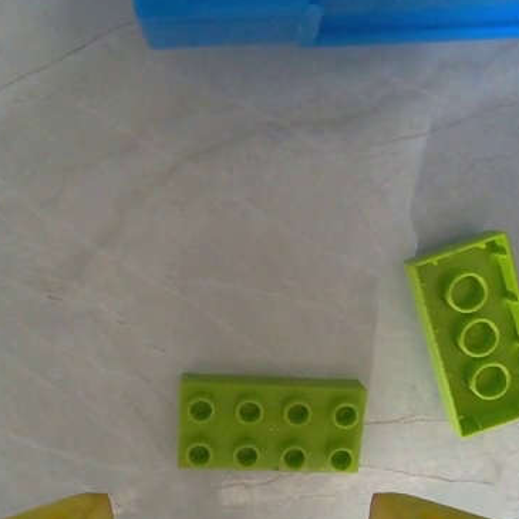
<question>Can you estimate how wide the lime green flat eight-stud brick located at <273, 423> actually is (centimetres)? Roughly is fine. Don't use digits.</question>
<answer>Three centimetres</answer>
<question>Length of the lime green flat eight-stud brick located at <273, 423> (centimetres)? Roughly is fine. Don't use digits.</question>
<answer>Six centimetres</answer>
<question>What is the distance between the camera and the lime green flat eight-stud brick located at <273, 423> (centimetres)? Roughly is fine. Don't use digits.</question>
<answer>Nineteen centimetres</answer>
